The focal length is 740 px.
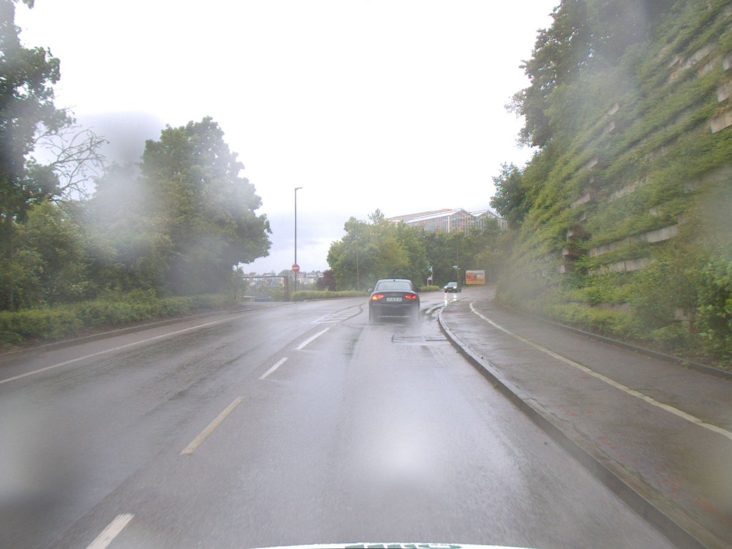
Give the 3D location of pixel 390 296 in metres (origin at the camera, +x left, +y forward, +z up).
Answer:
(-0.83, 24.44, -0.69)

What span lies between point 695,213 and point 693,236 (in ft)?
1.75

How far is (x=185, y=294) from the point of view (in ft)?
91.9

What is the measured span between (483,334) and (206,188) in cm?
1956

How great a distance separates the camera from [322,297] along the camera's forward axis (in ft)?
197

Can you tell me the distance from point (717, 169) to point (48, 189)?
11906mm

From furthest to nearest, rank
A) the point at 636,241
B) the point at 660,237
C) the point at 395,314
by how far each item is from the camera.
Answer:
the point at 395,314
the point at 636,241
the point at 660,237

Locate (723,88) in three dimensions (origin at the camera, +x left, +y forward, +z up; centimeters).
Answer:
(-702, 1452, 349)

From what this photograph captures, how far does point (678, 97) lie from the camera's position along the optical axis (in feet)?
63.6

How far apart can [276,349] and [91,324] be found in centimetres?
592

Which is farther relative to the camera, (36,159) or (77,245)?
(77,245)

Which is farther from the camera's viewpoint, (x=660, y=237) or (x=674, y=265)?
(x=660, y=237)

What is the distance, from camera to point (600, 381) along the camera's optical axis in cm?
941

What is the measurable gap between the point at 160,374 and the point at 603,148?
19.1 metres

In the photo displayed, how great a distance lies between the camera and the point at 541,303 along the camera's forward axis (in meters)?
21.6

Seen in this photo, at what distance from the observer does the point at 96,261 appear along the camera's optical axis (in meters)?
21.0

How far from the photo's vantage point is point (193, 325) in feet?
72.5

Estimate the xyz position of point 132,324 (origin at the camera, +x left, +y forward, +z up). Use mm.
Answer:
(6241, 19724, -1273)

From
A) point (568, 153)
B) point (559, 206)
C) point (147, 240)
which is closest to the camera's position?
point (147, 240)

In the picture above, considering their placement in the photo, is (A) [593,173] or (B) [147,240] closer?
(B) [147,240]

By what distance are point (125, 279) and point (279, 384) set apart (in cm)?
1387

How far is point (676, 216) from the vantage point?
14590 millimetres

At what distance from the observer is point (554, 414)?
7326 mm
